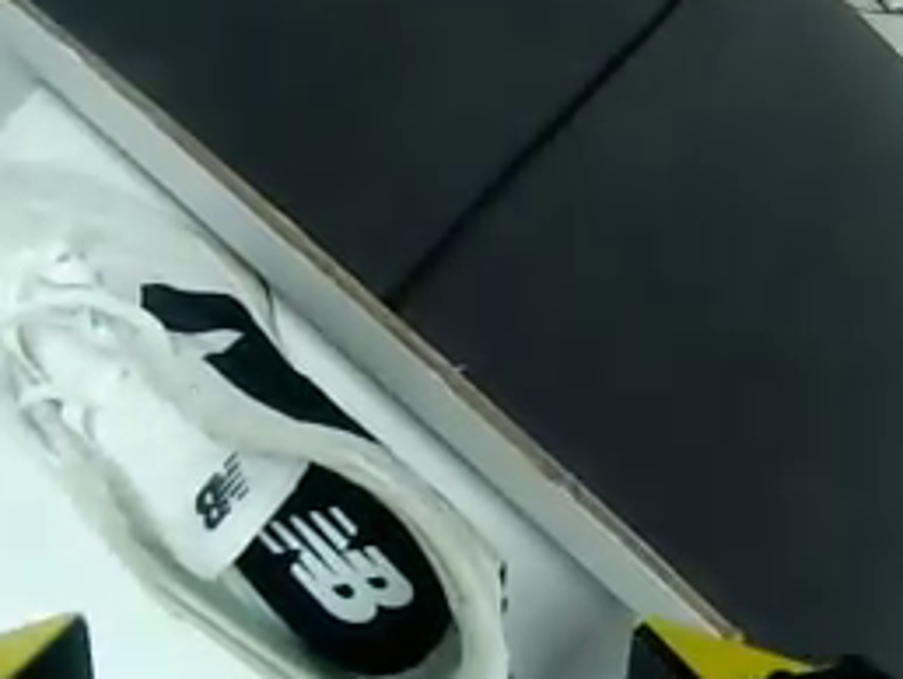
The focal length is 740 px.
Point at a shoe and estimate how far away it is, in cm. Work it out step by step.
Position in the image: (260, 512)
Opposite edges: (119, 547), (310, 378)
Size in the image = sqrt((310 - 119)^2 + (547 - 378)^2) = 255 px
Real size: about 8.3 cm
Distance = focal length * real size / size in the image = 740 * 8.3 / 255 = 24.1 cm
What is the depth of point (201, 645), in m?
0.301
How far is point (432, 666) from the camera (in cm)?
25.3
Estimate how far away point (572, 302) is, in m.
0.319
